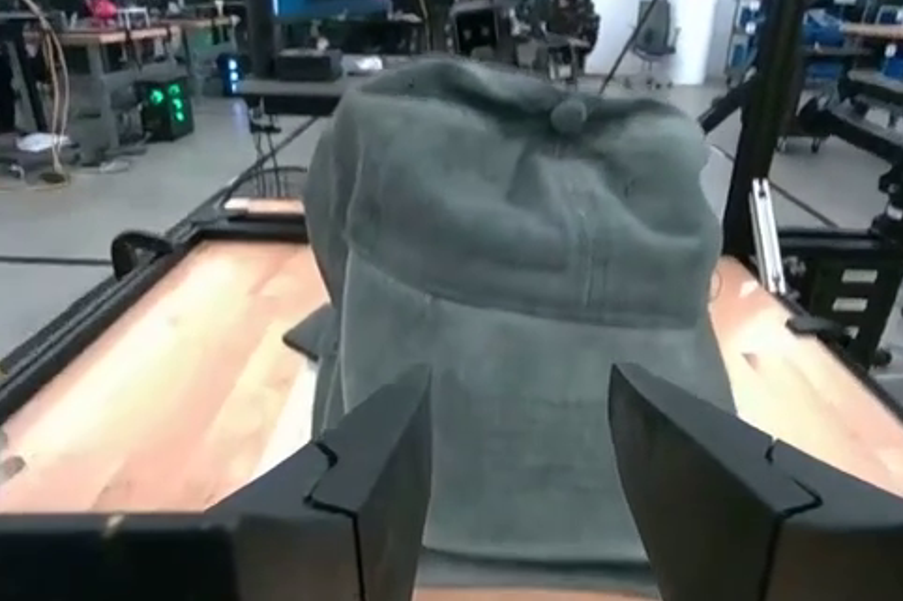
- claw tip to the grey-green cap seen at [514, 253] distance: 10.0 cm
